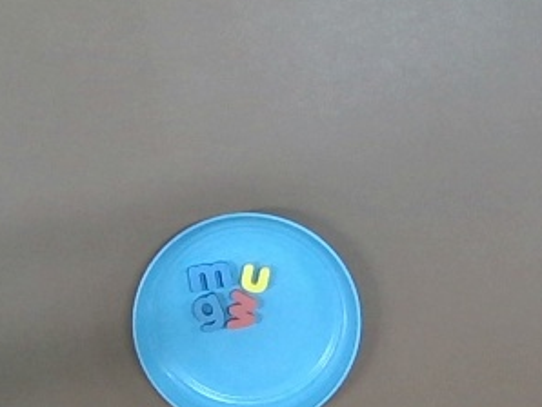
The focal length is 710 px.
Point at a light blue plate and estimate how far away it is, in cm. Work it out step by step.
Pixel: (244, 349)
Endpoints: (168, 243), (325, 400)
Size in the image = sqrt((325 - 168)^2 + (400 - 243)^2) = 222 px
Real size ≈ 19.6 cm
Distance from the camera = focal length * real size / size in the image = 710 * 19.6 / 222 = 62.7 cm
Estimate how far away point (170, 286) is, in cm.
61.6
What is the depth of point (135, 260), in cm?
62.1
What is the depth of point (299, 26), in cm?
59.5
